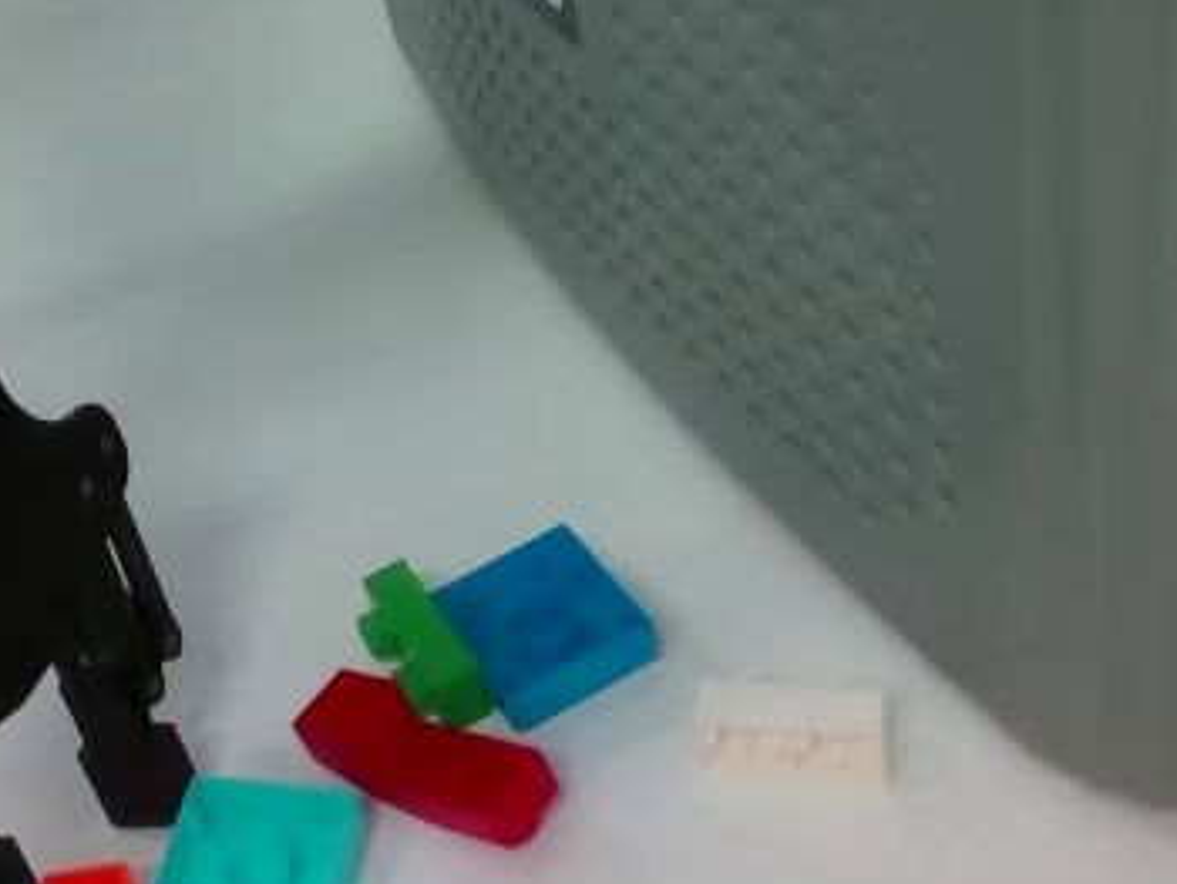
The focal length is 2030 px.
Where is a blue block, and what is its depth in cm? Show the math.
Pixel: (546, 623)
Edges: (511, 554), (591, 694)
Size in pixels = √((591 − 511)² + (694 − 554)²) = 161 px
True size ≈ 3.1 cm
Distance from the camera = focal length × true size ÷ size in pixels = 2030 × 3.1 ÷ 161 = 39.1 cm
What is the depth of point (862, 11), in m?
0.272
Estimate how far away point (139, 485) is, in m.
0.446
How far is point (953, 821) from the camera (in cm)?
33.8
